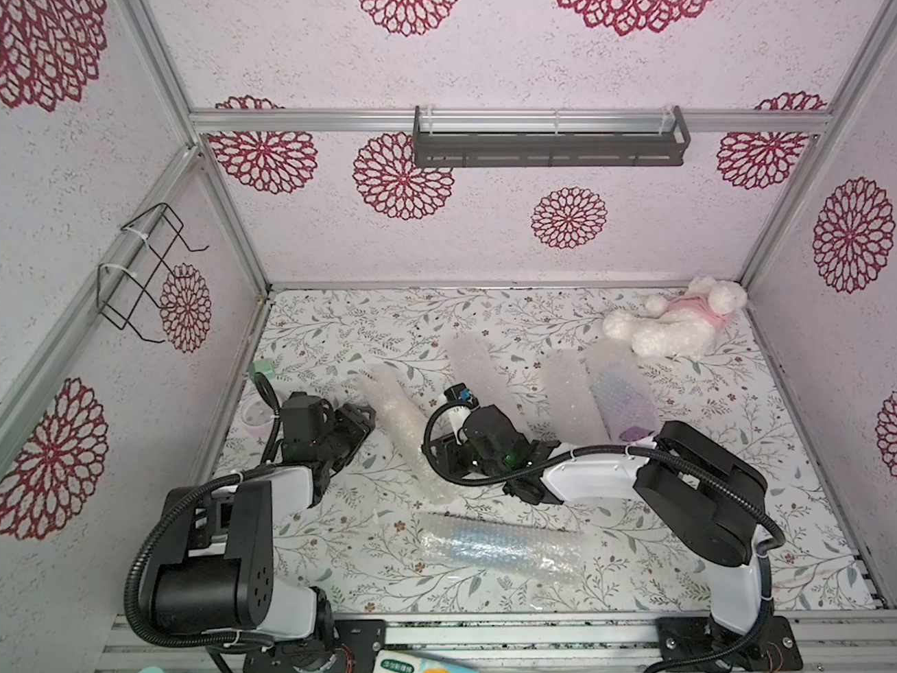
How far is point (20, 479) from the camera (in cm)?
62.4
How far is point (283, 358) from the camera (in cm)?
110.6
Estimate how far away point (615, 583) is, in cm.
81.7
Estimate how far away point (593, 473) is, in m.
0.60
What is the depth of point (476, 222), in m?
1.15
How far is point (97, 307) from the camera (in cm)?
69.5
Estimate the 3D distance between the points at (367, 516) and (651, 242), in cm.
85.6
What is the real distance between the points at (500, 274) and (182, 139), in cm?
71.4
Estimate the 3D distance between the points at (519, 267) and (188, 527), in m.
0.94
